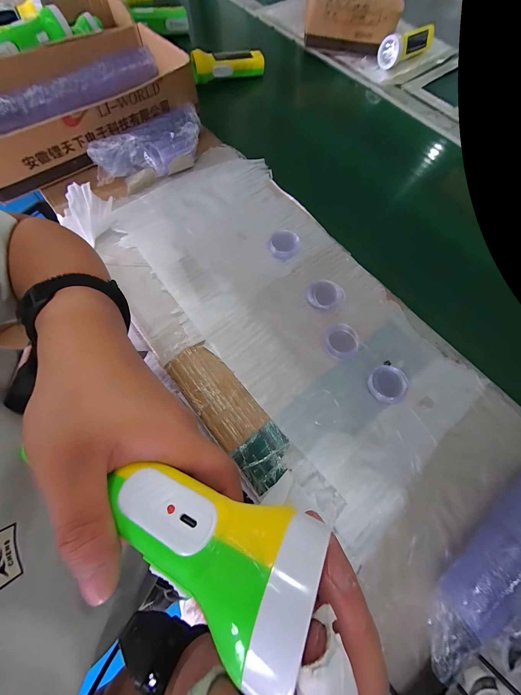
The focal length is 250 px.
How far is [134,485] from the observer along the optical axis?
0.111m

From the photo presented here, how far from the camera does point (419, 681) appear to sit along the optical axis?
0.780 feet

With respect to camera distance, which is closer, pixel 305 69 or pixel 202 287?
pixel 202 287

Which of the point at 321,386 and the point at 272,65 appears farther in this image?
the point at 272,65

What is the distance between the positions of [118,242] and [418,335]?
1.589 ft

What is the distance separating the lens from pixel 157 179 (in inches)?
17.68

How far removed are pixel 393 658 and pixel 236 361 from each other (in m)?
0.346

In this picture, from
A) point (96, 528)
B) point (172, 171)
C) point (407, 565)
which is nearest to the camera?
point (96, 528)

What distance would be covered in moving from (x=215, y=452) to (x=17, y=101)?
2.372ft

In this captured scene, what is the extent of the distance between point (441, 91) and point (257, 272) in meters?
0.636

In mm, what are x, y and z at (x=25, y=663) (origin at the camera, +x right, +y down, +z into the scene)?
(-135, 182, 143)

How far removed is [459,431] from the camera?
31.6 centimetres

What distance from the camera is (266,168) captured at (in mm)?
465

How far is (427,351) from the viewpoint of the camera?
0.354m

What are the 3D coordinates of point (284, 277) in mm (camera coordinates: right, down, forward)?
(37, -110, 390)

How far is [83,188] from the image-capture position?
1.230ft

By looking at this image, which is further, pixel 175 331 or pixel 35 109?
pixel 35 109

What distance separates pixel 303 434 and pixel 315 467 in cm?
4.0

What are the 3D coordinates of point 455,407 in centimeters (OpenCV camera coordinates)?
(25.4, 7.8, 32.3)

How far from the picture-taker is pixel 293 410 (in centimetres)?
32.5

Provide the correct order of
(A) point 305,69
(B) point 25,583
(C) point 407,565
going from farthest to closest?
(A) point 305,69
(C) point 407,565
(B) point 25,583

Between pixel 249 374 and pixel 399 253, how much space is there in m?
0.628

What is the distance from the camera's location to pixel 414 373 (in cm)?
34.1
